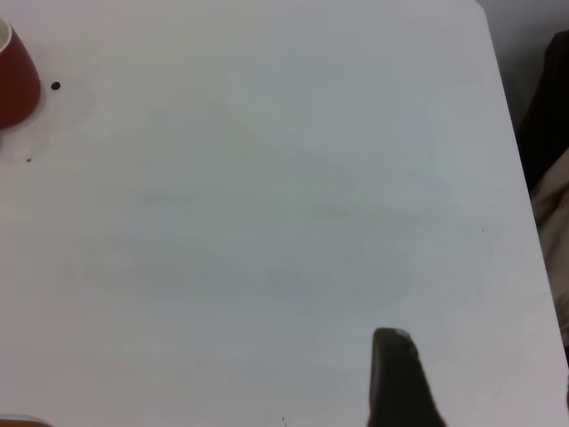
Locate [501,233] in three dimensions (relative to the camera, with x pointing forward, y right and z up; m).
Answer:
(0.541, 0.220, -0.015)

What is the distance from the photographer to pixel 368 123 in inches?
23.45

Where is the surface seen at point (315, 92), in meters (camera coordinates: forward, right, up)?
(0.612, 0.040, 0.143)

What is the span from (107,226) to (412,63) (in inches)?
15.58

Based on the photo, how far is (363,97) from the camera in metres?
0.613

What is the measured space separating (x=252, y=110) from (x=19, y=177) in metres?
0.245

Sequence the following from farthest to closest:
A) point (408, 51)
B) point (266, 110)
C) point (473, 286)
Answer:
1. point (408, 51)
2. point (266, 110)
3. point (473, 286)

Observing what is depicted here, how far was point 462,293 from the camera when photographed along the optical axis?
50.6 centimetres

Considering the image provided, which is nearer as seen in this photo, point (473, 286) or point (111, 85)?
point (473, 286)

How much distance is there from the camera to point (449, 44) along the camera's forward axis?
0.665m

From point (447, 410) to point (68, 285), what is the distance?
342 mm

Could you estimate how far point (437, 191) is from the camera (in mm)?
559

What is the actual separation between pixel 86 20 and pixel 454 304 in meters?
0.516

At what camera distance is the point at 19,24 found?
62.7cm

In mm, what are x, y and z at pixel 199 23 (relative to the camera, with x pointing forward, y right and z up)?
(651, -96, 233)

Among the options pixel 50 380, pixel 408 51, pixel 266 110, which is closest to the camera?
pixel 50 380

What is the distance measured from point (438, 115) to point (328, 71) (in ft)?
0.442

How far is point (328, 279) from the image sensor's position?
502 millimetres

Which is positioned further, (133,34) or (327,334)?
(133,34)

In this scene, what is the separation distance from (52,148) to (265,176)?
8.53 inches

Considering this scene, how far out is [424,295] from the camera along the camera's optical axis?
1.647 ft

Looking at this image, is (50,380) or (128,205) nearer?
(50,380)

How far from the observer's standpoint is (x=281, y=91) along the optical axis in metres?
0.609
